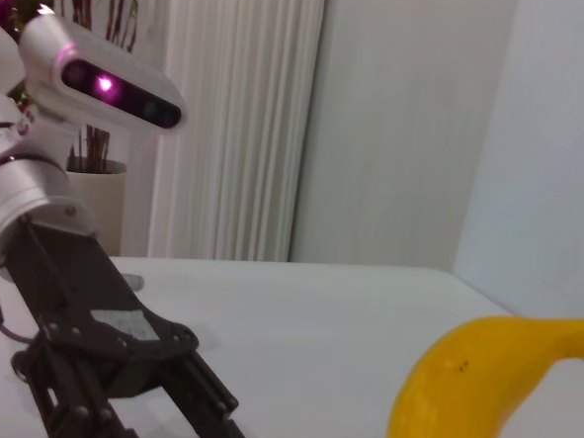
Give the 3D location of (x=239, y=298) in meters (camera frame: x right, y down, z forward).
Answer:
(-0.049, 0.074, 0.560)

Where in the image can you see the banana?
(468, 391)

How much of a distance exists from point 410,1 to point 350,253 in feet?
1.894

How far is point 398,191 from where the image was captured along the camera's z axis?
3.932 feet

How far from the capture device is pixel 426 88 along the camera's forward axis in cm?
111.8

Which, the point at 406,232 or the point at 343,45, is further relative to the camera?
the point at 343,45

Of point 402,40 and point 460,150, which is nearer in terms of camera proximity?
point 460,150

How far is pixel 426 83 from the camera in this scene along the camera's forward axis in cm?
111.9

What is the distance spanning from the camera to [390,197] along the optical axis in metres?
1.233

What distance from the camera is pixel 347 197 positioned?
1479 millimetres

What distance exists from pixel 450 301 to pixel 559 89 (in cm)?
24.0

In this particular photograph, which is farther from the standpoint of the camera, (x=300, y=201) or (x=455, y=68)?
(x=300, y=201)

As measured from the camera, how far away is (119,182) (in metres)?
1.972

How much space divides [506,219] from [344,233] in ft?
2.760

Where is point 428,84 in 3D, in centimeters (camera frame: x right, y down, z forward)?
(25.3, -24.9, 111.0)

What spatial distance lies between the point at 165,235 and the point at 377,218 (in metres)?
0.814

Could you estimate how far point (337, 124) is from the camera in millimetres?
1578

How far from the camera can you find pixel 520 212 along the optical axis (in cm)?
62.8
